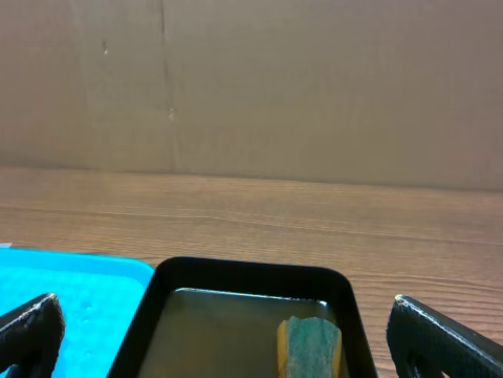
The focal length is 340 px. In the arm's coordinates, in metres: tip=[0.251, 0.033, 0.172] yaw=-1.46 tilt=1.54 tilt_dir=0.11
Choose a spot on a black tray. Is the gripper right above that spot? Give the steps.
Black tray: at (300, 284)
Spot straight below the gripper: below the image
Offset right in the image ≈ 0.078 m
Offset up in the image ≈ 0.197 m
Image right, in the arm's axes = (cos(yaw), sin(yaw)) = (cos(-1.46), sin(-1.46)) = (0.111, -0.994)
Image up, in the arm's axes = (-sin(yaw), cos(yaw)) = (0.994, 0.111)
Move = offset right × image right + offset up × image up = 0.078 × (0.111, -0.994) + 0.197 × (0.994, 0.111) = (0.204, -0.056) m
Goal = tip + move = (0.251, 0.033) + (0.204, -0.056) = (0.455, -0.023) m
Length of the move = √(0.204² + (-0.056)²) = 0.212 m
Lined up (within 0.02 m)? 0.212 ≥ 0.02, so no
